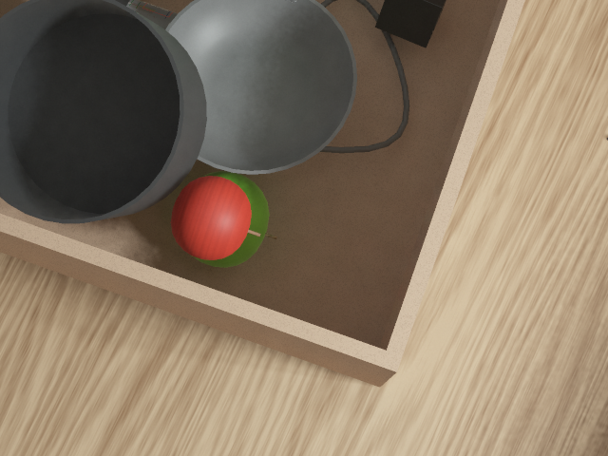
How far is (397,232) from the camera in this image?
4.083 ft

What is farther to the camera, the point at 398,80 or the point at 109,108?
the point at 398,80

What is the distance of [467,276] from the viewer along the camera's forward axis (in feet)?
4.073

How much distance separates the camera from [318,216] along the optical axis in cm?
124.6

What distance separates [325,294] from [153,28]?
298 mm

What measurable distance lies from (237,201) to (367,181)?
0.175 m

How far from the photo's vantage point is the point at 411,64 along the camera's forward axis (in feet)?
4.158

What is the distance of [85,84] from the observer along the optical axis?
1.159 meters

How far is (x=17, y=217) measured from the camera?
1.246 meters

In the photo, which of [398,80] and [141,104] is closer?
[141,104]

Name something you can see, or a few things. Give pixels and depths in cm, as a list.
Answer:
- bowl (268, 80): 121.0 cm

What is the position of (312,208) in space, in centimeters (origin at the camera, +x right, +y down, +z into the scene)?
(0.7, -1.7, 124.7)

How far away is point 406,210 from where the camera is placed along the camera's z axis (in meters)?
1.247

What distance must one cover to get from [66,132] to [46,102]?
29 mm

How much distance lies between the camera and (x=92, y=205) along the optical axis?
3.808 ft

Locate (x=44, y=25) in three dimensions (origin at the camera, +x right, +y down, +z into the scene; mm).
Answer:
(-203, -158, 1138)

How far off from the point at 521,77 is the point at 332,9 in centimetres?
17.4
